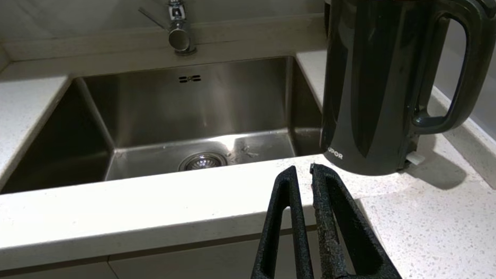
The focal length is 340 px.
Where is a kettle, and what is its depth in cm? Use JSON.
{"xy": [388, 29], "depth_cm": 34.8}
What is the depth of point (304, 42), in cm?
83.3
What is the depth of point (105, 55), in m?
0.809
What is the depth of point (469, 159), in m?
0.482
